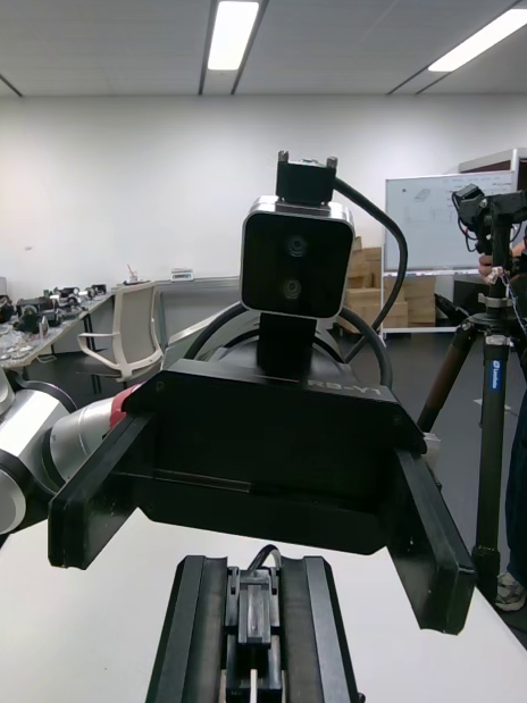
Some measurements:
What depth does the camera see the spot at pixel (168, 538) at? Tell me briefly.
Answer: Close to 0.76 m.
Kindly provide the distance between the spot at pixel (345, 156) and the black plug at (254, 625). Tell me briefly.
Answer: Close to 5.46 m.
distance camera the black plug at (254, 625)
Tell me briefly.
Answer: That's 0.08 m.
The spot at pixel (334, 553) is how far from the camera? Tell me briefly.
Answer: Close to 0.71 m.
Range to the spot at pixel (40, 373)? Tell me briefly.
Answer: Roughly 4.45 m.
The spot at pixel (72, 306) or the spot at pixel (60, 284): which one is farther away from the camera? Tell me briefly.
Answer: The spot at pixel (60, 284) is the farther one.
